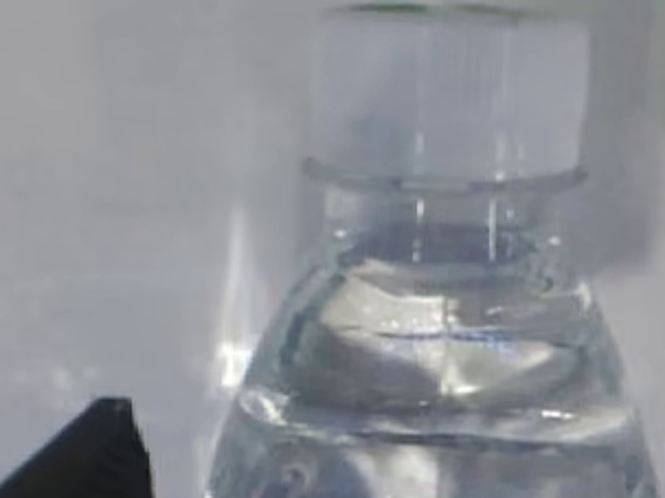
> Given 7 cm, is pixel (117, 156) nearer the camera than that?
no
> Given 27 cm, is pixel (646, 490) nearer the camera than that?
yes
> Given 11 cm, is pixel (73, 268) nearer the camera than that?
no
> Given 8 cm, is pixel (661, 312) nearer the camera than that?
no
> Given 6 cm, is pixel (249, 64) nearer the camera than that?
no
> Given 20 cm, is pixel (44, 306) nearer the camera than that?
yes
